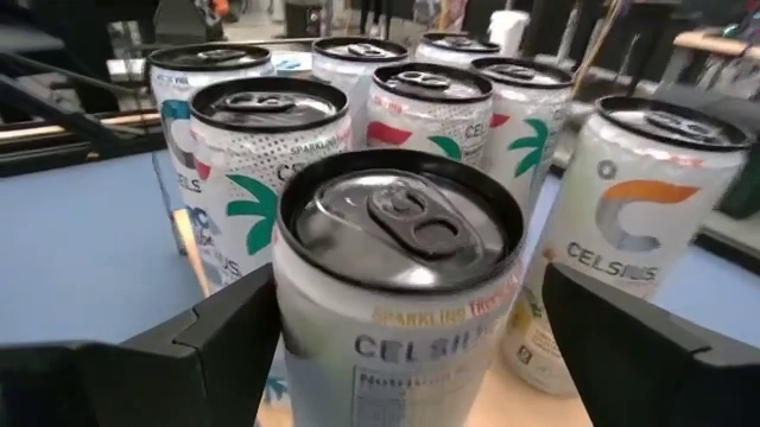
Which side of the fingers is the tall silver canned beverage at pixel (399, 233) on, and how far over in centimeters? Just the number. Count left as positive.
+0.8
Report the distance the dark lid at pixel (259, 104) lies ahead of the fingertips along the gripper's heading. Report lengths in centimeters. Just the number.
4.2
How far must the end effector travel sideways and vertically to aim directly at the dark lid at pixel (259, 104) in centimeters? Just the number. Positive means left and up.
(+5.4, +4.5)
